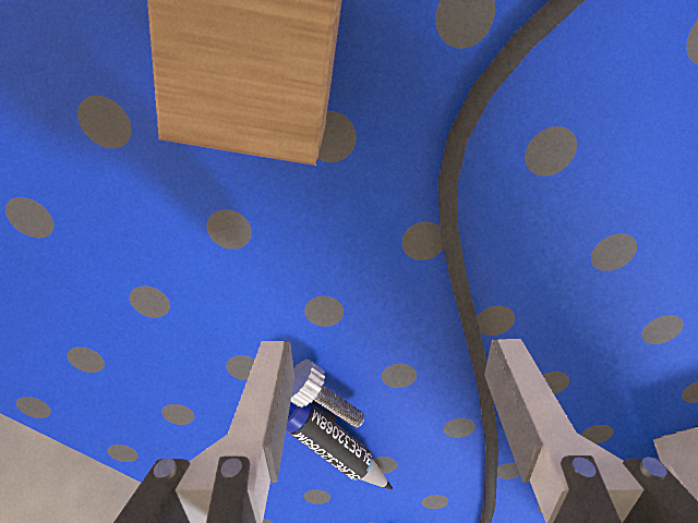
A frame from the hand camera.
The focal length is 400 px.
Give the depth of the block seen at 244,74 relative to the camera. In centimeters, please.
8.8 cm
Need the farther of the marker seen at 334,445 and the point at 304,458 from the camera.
the point at 304,458
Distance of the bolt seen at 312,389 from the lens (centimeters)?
17.3 cm
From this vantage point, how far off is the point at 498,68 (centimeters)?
11.5 cm
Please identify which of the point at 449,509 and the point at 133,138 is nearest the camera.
the point at 133,138
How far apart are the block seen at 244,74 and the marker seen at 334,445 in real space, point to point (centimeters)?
17.0 cm
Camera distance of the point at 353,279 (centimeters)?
16.2 cm
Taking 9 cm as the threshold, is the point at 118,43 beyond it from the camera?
yes
